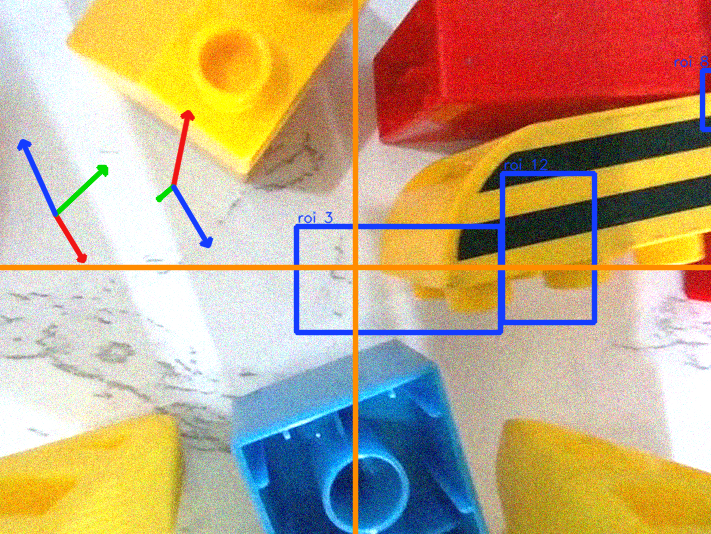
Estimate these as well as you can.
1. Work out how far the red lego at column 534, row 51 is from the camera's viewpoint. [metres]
Roughly 0.070 meters from the viewpoint.
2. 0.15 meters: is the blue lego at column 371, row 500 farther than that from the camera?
No.
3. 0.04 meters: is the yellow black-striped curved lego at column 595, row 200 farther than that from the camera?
Yes.
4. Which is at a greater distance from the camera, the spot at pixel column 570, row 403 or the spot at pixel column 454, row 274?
It's the spot at pixel column 570, row 403.
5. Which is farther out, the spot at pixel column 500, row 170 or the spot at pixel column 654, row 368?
Probably the spot at pixel column 654, row 368.
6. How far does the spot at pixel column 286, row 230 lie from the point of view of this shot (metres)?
0.095 meters.
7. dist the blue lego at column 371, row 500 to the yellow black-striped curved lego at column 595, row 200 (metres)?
0.055 meters or so.
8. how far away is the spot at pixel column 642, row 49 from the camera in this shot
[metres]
The spot at pixel column 642, row 49 sits about 0.073 meters away.
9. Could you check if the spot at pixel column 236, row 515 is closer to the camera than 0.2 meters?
Yes.
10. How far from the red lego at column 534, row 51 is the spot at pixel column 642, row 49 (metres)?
I get 0.016 meters.
